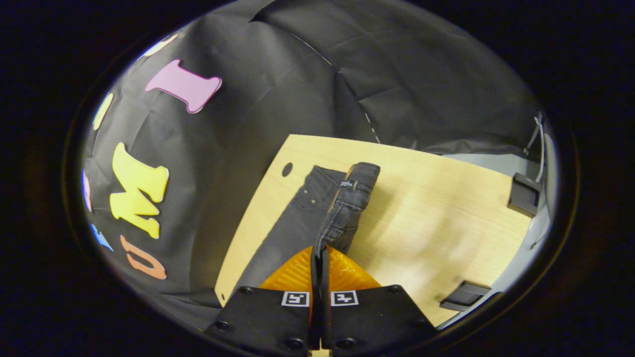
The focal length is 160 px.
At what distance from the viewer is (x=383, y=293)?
0.205 feet

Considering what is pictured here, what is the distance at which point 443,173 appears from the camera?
7.75 inches

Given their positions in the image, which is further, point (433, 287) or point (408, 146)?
point (408, 146)

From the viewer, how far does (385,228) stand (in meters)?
0.243

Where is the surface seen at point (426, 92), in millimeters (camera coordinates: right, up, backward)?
(506, 512, -458)

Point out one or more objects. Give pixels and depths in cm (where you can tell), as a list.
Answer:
- table [436,218]: 18.8 cm
- waist [354,191]

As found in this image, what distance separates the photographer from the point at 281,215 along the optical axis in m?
0.446

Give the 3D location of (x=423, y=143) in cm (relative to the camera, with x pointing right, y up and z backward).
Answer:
(68.0, 35.3, -79.7)

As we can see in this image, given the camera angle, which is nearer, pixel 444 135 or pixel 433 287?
pixel 433 287

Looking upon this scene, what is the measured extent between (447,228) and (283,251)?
14.27 inches

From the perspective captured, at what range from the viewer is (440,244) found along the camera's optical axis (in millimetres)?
170

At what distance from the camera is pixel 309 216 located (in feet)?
1.205

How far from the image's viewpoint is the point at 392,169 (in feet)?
0.868

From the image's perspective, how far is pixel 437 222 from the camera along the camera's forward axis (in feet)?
0.607

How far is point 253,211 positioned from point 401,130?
2.997ft

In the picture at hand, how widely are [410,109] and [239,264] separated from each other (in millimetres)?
1132

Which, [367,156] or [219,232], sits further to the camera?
[219,232]

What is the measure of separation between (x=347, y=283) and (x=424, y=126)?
3.147 ft
